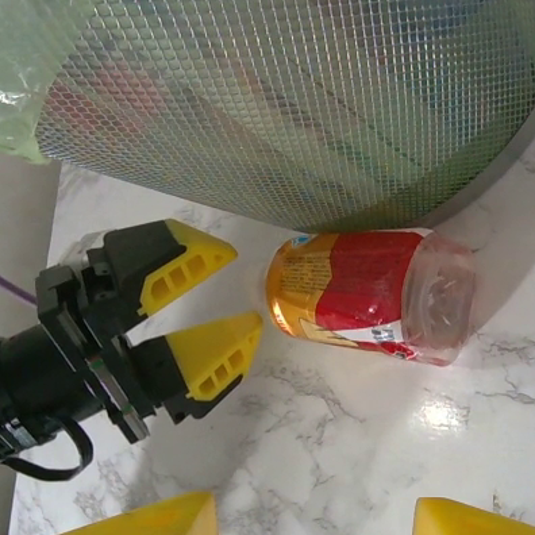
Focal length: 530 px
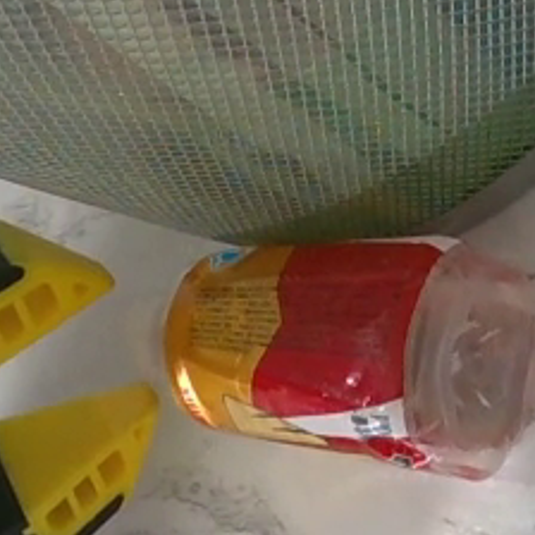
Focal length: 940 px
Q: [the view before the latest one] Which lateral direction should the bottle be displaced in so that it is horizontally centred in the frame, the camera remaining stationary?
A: left
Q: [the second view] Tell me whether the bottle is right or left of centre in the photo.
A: right
